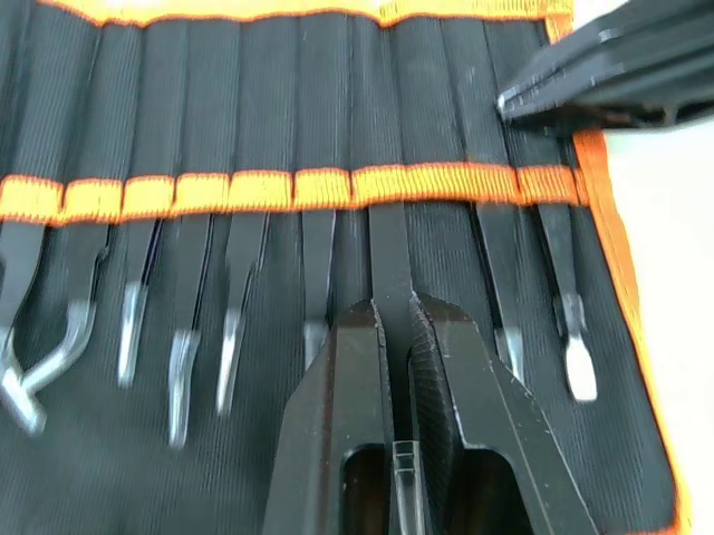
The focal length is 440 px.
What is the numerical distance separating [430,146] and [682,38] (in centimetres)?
6.2

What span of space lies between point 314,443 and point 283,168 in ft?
0.26

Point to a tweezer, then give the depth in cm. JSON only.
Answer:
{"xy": [389, 251], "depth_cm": 10.8}

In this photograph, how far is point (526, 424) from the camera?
0.06 metres

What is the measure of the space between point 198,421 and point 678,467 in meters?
0.12

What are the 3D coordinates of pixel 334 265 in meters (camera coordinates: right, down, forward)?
(-0.005, -0.001, 0.108)

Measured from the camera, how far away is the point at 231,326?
10.5cm

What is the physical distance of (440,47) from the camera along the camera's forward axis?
0.423ft

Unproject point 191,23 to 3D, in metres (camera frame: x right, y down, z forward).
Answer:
(-0.051, -0.076, 0.135)

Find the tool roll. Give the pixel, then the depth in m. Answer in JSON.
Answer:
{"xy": [279, 89], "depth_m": 0.127}

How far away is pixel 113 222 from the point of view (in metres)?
0.11

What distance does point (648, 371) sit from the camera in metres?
0.11

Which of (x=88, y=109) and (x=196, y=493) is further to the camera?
(x=88, y=109)

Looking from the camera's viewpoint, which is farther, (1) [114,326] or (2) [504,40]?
(2) [504,40]

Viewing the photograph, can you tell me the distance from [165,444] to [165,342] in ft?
0.07

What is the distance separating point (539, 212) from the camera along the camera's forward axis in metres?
0.12

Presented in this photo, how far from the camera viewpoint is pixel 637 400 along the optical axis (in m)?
0.10

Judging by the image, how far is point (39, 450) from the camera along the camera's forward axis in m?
0.10
